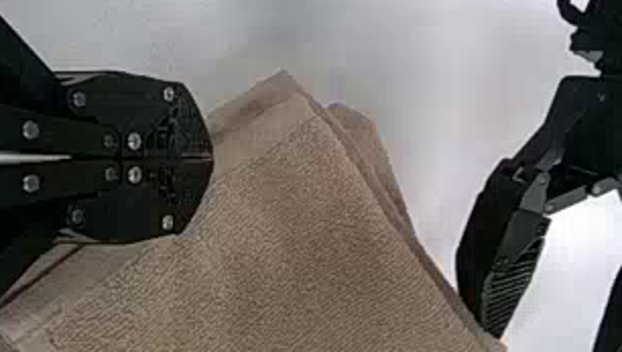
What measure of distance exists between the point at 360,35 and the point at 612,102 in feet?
0.557

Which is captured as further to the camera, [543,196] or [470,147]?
[470,147]

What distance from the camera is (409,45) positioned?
33.5cm

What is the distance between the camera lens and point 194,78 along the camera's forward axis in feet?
0.781

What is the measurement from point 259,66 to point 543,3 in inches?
14.89

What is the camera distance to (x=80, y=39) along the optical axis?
20.9 centimetres

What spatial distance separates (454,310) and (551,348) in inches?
13.09

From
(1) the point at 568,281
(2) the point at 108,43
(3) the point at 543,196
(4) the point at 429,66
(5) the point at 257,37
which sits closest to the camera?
(3) the point at 543,196

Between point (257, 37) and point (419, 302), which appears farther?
point (257, 37)

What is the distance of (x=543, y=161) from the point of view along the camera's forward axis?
199 mm

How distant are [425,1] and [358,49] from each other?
91 millimetres

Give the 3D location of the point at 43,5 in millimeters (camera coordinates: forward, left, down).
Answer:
(202, 116, -75)

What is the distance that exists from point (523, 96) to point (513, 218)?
29.1 centimetres

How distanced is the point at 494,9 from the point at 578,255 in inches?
12.09

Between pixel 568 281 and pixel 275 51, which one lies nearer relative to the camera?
pixel 275 51

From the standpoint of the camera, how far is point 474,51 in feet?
1.257

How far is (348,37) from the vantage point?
0.300 m

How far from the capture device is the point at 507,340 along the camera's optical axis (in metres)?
0.406

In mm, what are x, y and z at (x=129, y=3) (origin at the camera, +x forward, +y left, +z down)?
(221, 88, -85)

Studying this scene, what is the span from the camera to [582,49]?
0.237 metres

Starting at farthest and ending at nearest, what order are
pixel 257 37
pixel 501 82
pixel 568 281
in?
1. pixel 568 281
2. pixel 501 82
3. pixel 257 37

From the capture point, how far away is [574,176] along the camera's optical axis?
0.205m

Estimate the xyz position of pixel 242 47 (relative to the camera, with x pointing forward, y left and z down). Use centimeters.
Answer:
(25.5, 3.8, -7.3)
